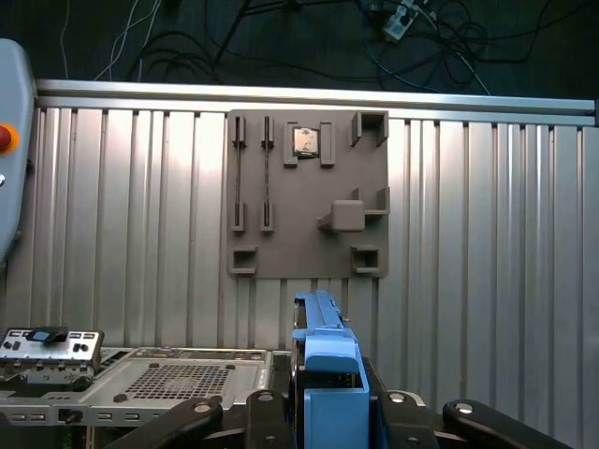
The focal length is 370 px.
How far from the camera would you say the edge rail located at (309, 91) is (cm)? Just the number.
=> 48.6
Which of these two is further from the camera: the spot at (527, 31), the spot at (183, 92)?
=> spot at (527, 31)
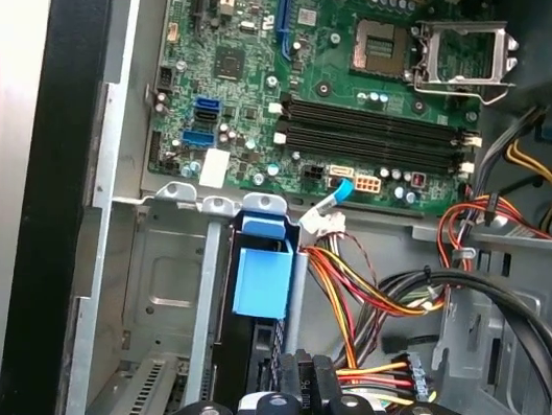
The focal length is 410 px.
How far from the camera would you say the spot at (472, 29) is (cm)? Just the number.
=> 30.2
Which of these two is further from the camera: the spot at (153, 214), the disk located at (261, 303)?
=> spot at (153, 214)
